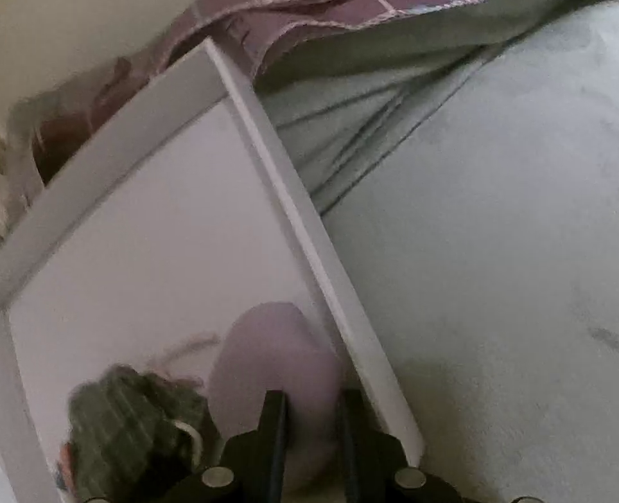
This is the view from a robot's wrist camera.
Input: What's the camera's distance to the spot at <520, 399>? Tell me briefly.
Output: The spot at <520, 399> sits about 11.2 cm away.
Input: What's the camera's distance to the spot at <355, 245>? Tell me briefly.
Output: The spot at <355, 245> sits about 20.0 cm away.
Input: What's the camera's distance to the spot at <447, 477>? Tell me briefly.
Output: The spot at <447, 477> sits about 11.0 cm away.
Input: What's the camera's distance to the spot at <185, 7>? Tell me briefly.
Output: The spot at <185, 7> sits about 82.6 cm away.
